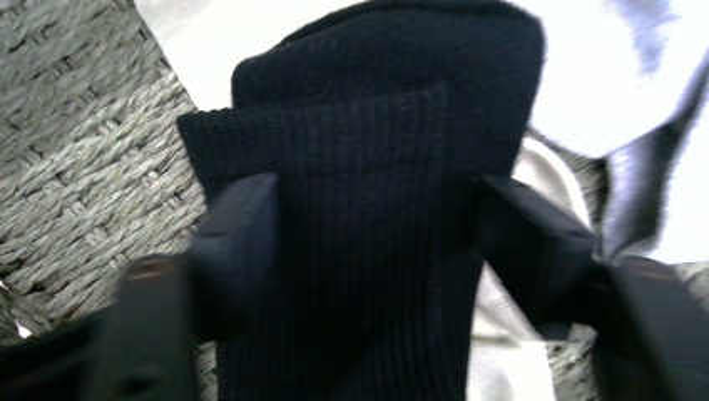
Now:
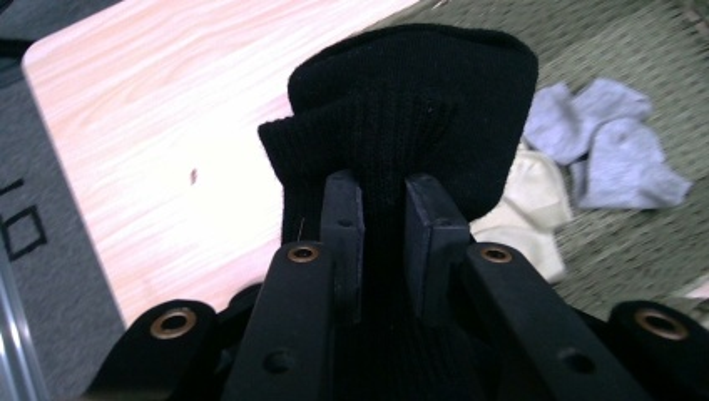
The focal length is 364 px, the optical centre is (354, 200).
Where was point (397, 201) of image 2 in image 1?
moved
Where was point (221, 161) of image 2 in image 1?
out of view
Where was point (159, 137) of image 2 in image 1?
out of view
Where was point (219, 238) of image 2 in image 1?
out of view
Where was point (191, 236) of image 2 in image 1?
out of view
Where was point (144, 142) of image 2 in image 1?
out of view
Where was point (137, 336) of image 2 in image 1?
on the gripper
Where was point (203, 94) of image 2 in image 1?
out of view
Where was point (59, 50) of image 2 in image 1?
out of view
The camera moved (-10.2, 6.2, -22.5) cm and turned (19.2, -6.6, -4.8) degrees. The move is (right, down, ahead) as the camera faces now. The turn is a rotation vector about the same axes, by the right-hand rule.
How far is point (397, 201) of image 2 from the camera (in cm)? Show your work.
In image 1: it moved, so can't triangulate
Estimated depth ≈ 10.7 cm
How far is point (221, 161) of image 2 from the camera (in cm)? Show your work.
In image 1: out of view, so can't triangulate
Estimated depth ≈ 35.2 cm
